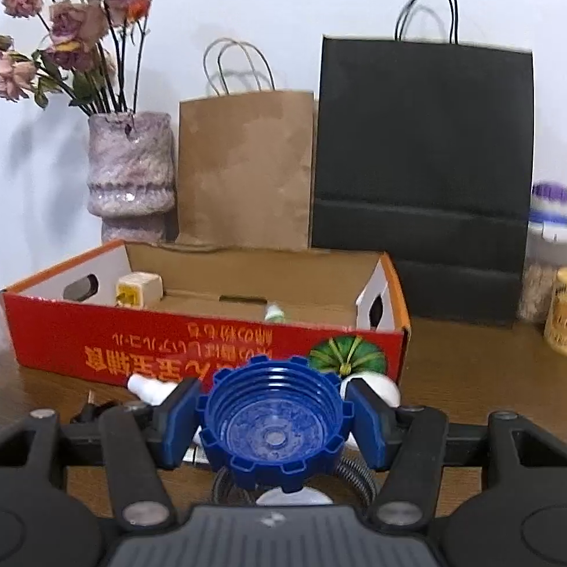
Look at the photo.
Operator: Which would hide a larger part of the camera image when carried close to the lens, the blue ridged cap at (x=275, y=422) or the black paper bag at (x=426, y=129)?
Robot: the black paper bag
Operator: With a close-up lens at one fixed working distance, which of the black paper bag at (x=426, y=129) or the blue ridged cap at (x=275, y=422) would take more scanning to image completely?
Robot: the black paper bag
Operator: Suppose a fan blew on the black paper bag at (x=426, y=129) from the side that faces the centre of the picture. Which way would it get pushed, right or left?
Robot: right
